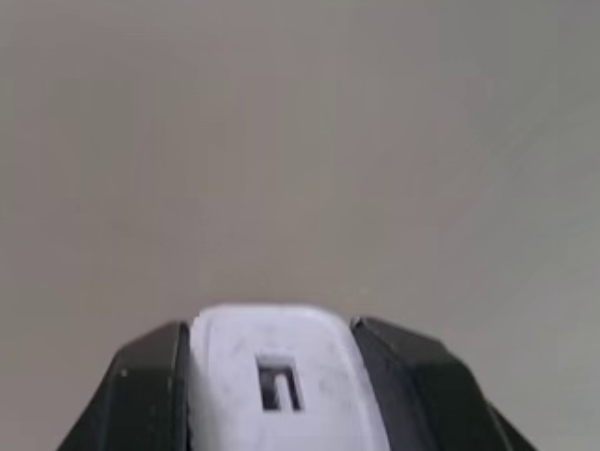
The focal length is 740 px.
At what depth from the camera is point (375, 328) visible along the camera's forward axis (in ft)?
0.303

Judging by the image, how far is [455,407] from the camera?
0.074m

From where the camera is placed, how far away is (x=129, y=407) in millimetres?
70

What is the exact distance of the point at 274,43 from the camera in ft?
0.334

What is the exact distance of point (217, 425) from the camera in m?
0.077

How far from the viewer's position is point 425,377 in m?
0.078

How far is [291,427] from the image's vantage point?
7.8 centimetres

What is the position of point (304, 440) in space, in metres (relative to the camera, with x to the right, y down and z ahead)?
(0.001, 0.023, 0.077)

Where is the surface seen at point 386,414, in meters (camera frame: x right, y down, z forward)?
(0.009, 0.021, 0.080)

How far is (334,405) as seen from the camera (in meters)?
0.082

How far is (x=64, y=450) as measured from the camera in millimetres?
66

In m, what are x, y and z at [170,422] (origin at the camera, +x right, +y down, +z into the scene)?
(-0.012, 0.019, 0.069)
